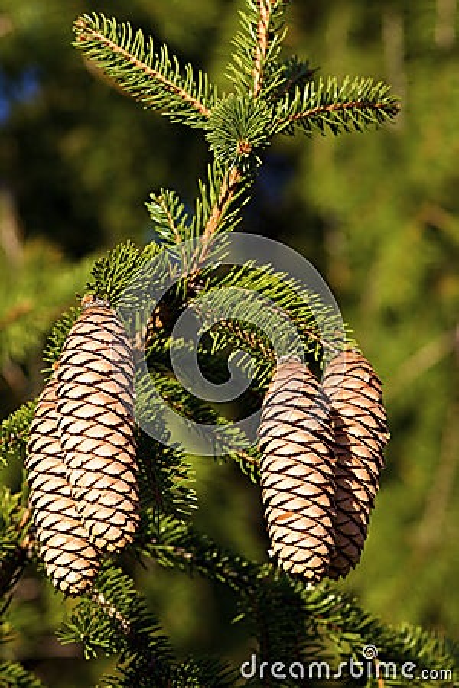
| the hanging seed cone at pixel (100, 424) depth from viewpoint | 0.62m |
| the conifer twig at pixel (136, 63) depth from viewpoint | 0.71m |
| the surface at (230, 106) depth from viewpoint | 0.67m |
